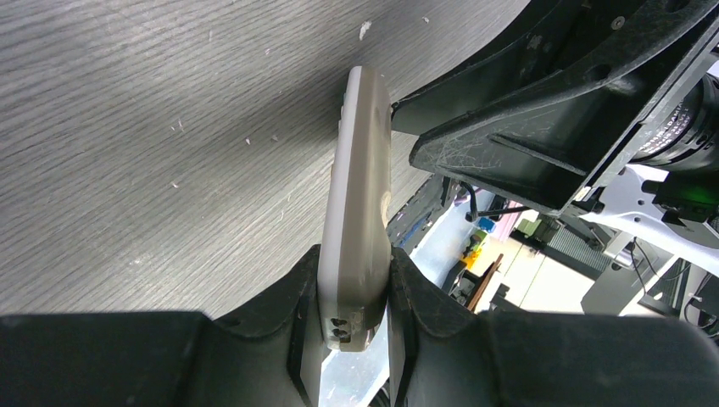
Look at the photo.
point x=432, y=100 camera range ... 18.8 cm
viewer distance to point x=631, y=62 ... 13.6 cm
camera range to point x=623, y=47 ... 14.0 cm
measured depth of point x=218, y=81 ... 12.8 cm
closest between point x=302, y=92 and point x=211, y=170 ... point x=211, y=170
